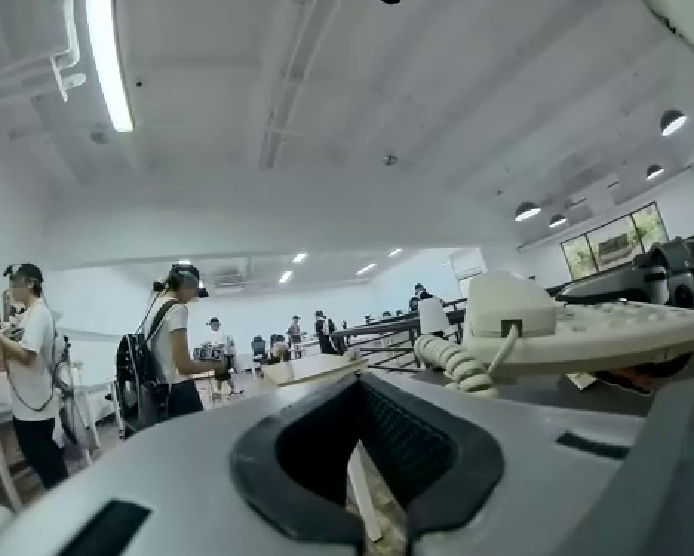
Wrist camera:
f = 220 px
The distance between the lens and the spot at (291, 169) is 3.13 metres.
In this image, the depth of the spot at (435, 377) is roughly 1.00 metres.
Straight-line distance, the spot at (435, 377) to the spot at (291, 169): 3.27 metres.
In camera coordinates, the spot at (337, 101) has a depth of 2.31 metres.
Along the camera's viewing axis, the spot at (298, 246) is 2.98 metres out.
